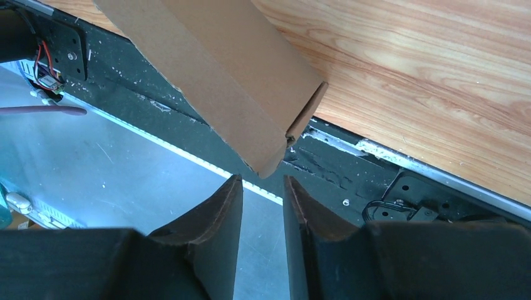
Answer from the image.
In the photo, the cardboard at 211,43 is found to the left of the gripper.
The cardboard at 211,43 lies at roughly 0.149 meters from the camera.
